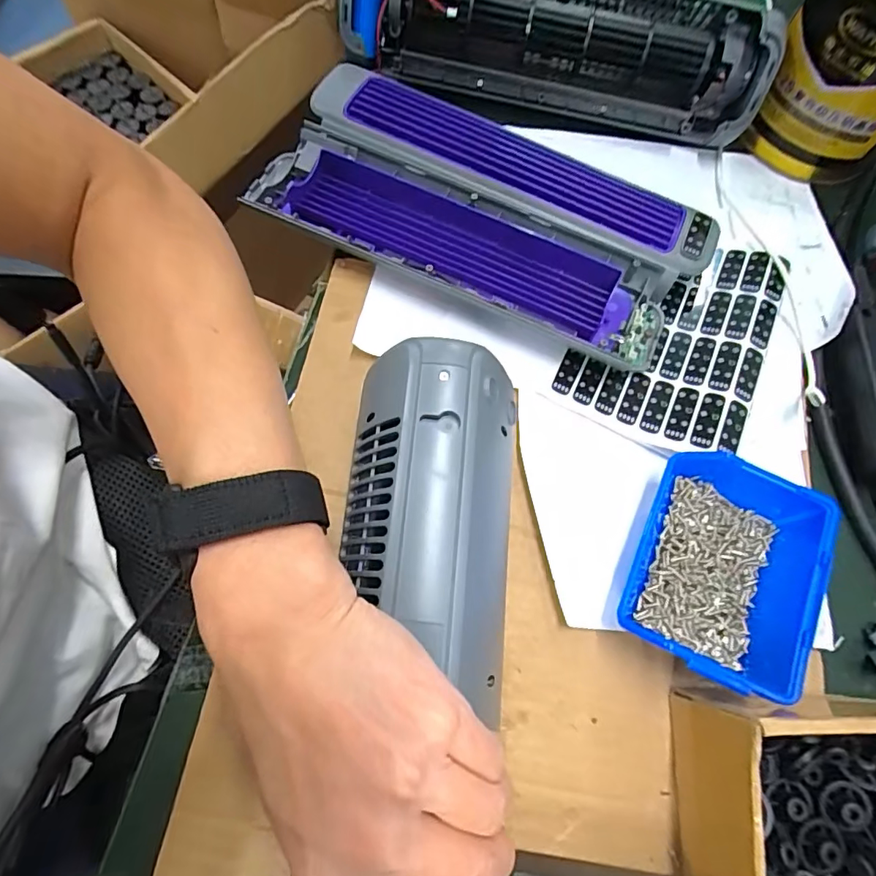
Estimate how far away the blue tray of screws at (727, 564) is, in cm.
27.1
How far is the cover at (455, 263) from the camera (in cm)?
33.5
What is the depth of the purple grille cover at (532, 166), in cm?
34.4
